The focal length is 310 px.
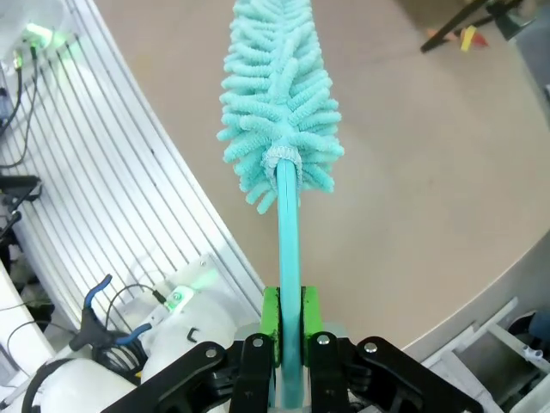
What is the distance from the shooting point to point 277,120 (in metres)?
0.150

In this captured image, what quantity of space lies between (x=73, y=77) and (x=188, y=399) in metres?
0.693

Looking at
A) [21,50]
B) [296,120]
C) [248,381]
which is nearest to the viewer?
[248,381]

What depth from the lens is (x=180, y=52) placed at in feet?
1.363

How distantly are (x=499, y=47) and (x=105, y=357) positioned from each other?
2.939ft

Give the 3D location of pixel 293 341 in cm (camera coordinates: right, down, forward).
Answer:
(1.1, 5.0, 11.9)

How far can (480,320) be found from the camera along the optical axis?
1.201 m

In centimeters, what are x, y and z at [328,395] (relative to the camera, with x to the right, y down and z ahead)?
(1.7, 4.9, 7.4)

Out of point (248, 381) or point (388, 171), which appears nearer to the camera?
point (248, 381)

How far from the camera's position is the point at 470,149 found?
38.4 cm

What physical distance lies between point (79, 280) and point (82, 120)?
0.340m

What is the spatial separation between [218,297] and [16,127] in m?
0.622

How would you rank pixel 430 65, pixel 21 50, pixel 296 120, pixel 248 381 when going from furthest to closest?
pixel 21 50 > pixel 430 65 > pixel 296 120 > pixel 248 381

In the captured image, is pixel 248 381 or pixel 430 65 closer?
pixel 248 381

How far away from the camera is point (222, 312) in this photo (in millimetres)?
519

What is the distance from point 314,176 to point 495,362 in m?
1.742

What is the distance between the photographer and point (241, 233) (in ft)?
1.436

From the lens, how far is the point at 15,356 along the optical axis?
51.7 cm

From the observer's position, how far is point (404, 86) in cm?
38.7

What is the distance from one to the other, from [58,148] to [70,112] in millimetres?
81

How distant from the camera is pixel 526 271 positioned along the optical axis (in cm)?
114.0

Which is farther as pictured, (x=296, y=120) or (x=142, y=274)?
(x=142, y=274)

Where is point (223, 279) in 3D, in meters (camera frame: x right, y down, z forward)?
(-0.077, 0.117, 0.564)
